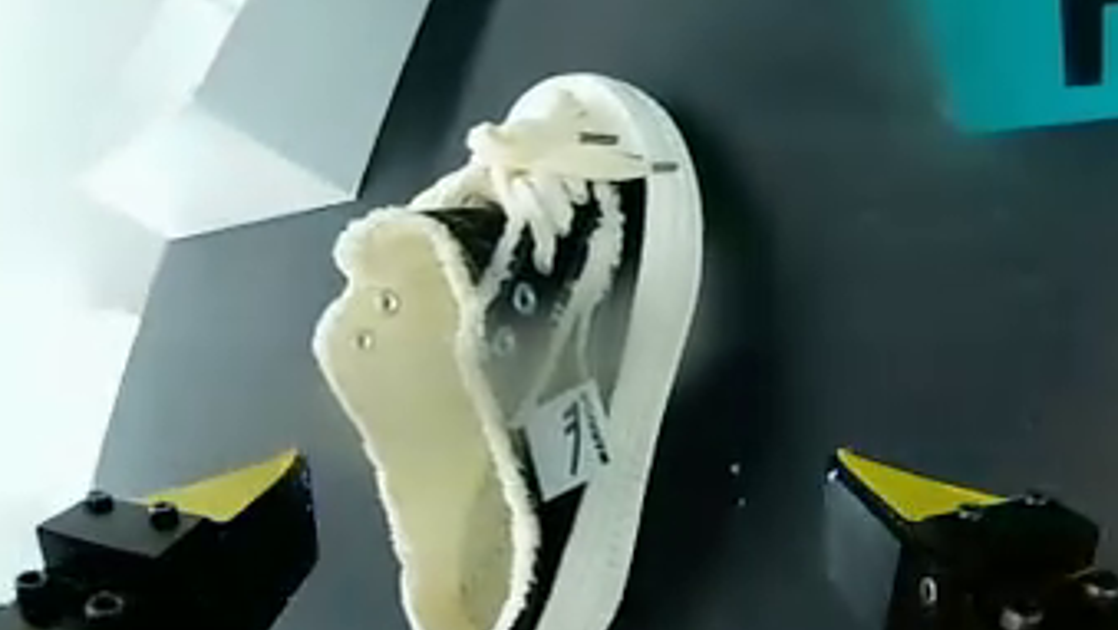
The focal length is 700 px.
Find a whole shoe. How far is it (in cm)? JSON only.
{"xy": [522, 347], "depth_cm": 21.6}
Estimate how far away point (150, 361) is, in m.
0.606
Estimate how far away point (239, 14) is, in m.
0.406
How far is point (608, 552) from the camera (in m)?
0.230
